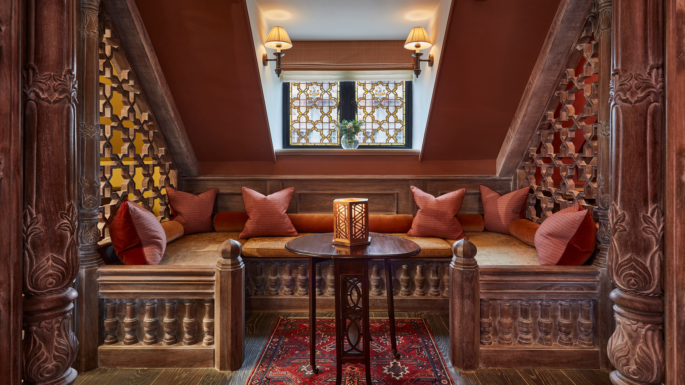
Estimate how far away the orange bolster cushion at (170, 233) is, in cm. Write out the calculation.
Edge pixels: (167, 220), (173, 240)
Physical size ≈ 16.6 cm
Size in the image = √((173 − 167)² + (240 − 220)²) = 21 px
Focal length ≈ 410 px
Depth = focal length × physical size / size in the image = 410 × 16.6 / 21 = 324.1 cm
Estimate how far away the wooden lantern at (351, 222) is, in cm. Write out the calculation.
Edge pixels: (351, 197), (351, 246)
Physical size ≈ 26.5 cm
Size in the image = 246 − 197 = 49 px
Depth = focal length × physical size / size in the image = 410 × 26.5 / 49 = 221.7 cm
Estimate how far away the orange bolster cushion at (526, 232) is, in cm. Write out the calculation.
Edge pixels: (509, 225), (534, 236)
Physical size ≈ 22.0 cm
Size in the image = √((534 − 509)² + (236 − 225)²) = 27 px
Depth = focal length × physical size / size in the image = 410 × 22.0 / 27 = 334.1 cm
